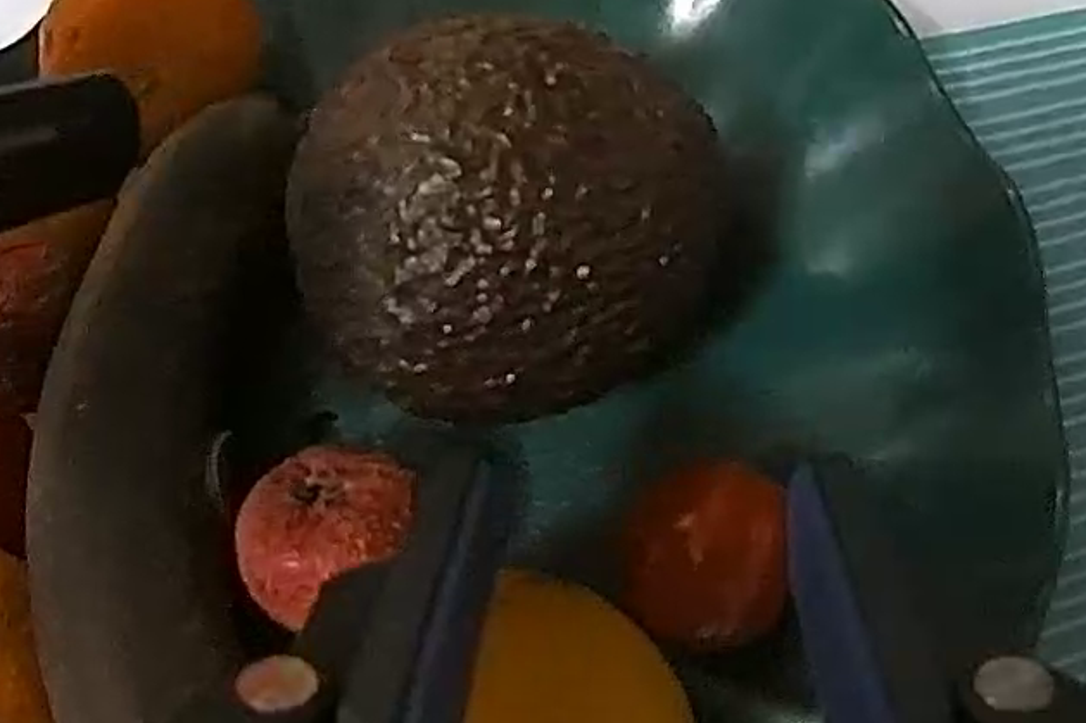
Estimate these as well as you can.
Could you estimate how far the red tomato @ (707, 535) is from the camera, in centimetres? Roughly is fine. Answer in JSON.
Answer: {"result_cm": 14}
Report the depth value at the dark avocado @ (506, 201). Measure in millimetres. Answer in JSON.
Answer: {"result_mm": 131}
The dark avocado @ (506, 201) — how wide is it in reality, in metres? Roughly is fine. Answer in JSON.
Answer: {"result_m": 0.06}
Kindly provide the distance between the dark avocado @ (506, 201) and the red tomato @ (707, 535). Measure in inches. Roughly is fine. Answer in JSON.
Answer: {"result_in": 2}
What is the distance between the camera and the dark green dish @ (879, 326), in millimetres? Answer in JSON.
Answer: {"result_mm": 163}
